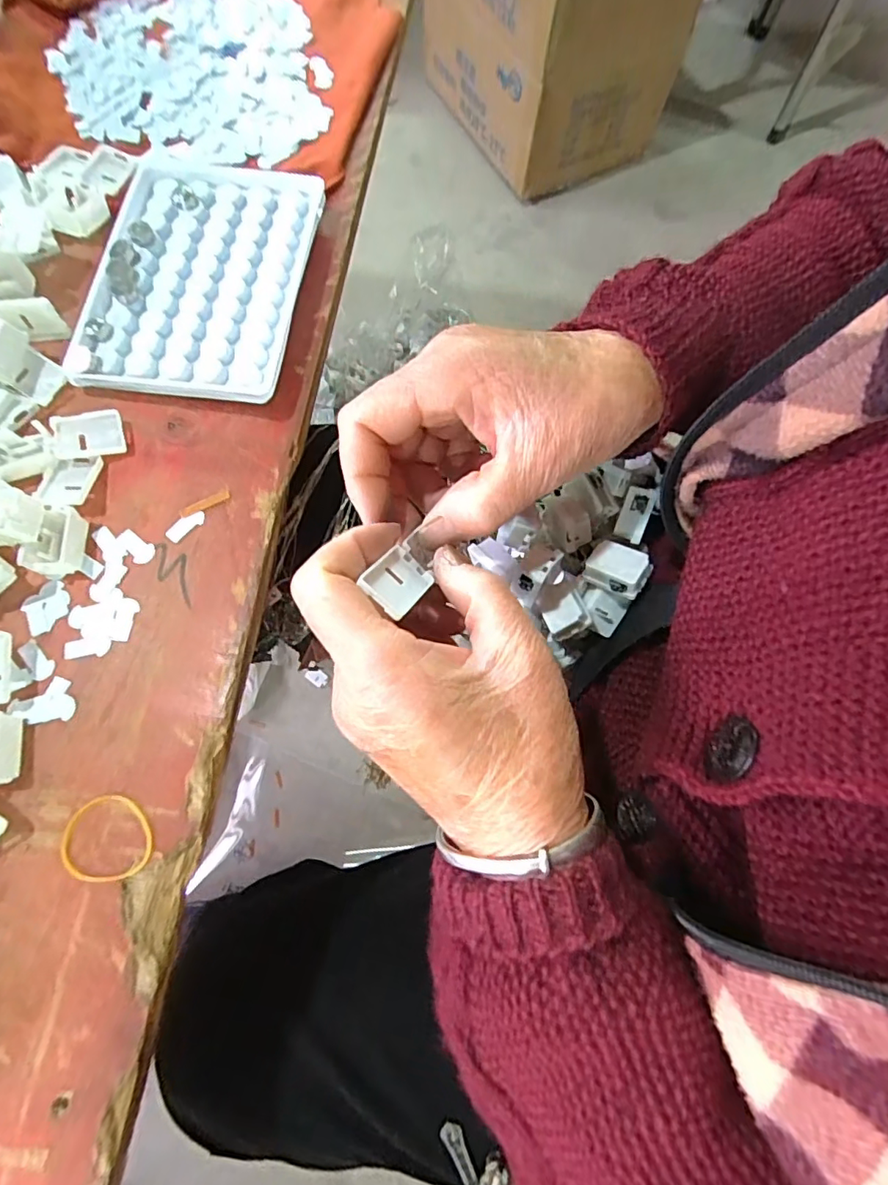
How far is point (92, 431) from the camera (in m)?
0.232
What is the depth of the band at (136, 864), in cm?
19.1
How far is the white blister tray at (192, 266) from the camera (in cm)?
25.9
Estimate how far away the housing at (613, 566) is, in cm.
24.9
